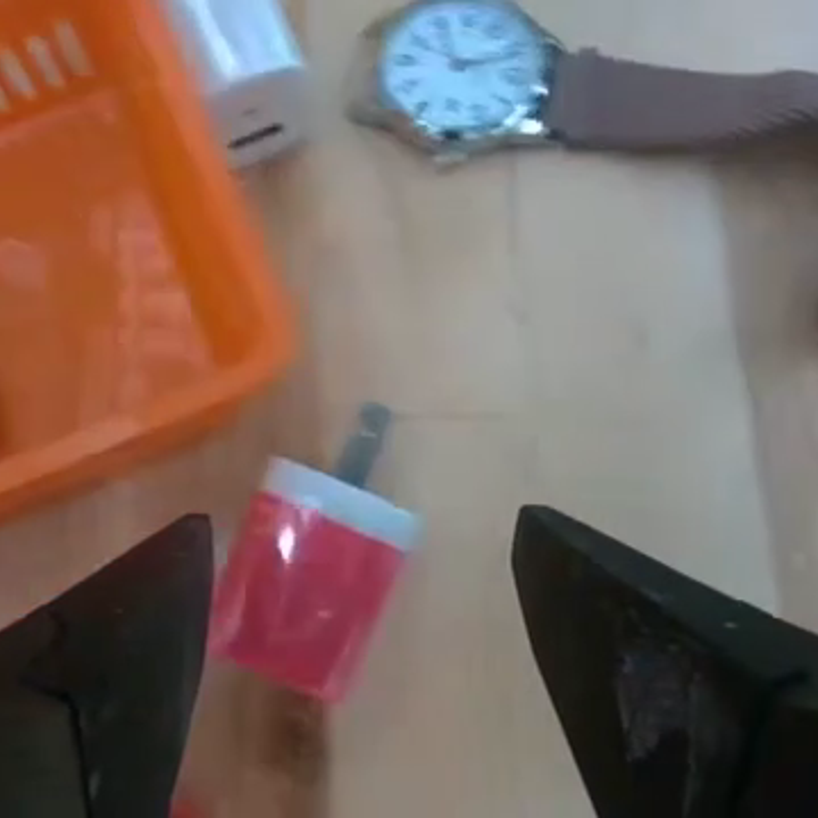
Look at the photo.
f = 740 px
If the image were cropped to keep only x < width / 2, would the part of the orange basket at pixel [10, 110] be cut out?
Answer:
no
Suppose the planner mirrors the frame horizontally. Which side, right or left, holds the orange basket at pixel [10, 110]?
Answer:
right
